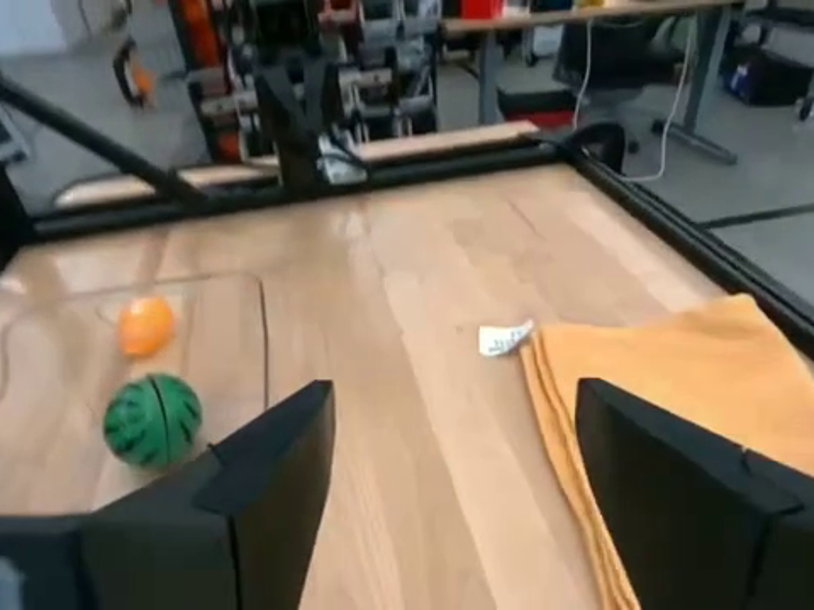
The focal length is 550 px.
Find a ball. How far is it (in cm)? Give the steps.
Location: (155, 409)
Opposite edges: (152, 375), (152, 466)
Span in pixels = 466 - 375 = 91 px
True span ≈ 6.0 cm
Distance from the camera = focal length × true span / span in pixels = 550 × 6.0 / 91 = 36.3 cm
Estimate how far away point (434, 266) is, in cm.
57.6
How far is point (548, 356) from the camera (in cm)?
41.3
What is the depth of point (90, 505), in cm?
36.4
